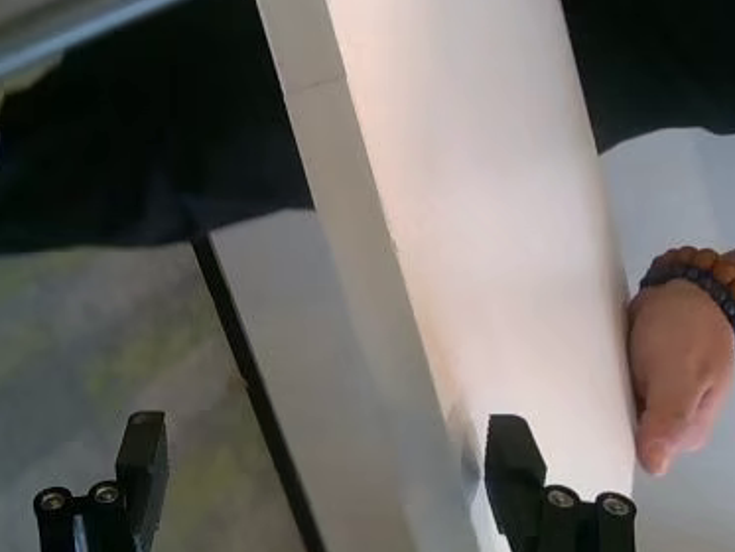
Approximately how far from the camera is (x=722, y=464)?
136.2cm

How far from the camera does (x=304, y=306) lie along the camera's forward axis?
1396 millimetres

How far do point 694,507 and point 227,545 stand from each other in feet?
2.578

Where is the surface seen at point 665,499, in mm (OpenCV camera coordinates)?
(501, 379, 1409)

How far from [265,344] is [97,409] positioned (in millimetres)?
411

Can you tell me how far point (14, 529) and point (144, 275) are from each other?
0.430 meters

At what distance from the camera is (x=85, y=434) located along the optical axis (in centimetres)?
103.3

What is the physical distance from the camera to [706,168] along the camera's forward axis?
3.942 ft

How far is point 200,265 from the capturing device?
133.3cm

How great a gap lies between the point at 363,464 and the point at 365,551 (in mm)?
171

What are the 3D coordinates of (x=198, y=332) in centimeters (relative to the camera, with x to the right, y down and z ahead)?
(-28.6, 9.4, 129.4)

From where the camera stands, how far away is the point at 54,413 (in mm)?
988

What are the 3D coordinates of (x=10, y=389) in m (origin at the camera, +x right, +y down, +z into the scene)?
(-0.444, 0.142, 0.931)

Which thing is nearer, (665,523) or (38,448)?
(38,448)

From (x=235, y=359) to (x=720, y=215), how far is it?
0.815m

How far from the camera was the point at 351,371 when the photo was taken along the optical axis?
1.408m

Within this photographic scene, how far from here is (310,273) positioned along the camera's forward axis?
1.371 meters

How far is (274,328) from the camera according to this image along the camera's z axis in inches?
55.74

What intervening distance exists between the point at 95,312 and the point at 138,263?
0.132 metres
